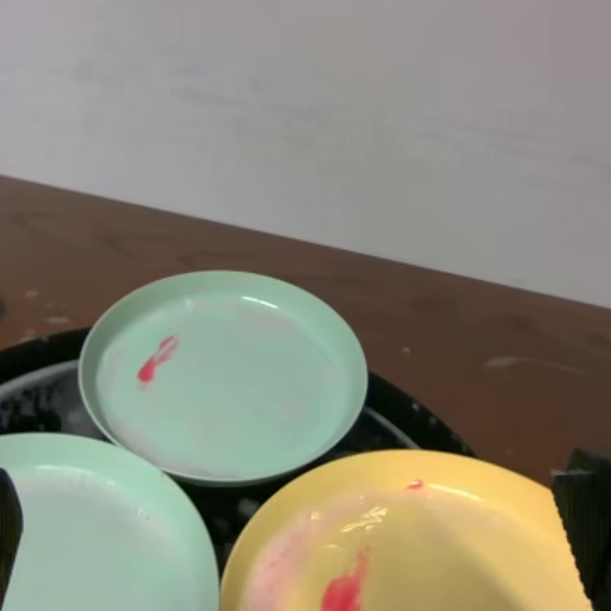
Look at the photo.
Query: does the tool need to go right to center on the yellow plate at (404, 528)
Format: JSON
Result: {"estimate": true}
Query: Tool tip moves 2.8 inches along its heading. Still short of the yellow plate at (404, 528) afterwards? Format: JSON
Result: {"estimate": true}
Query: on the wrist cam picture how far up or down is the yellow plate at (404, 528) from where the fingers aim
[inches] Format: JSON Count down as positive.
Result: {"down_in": 6.0}
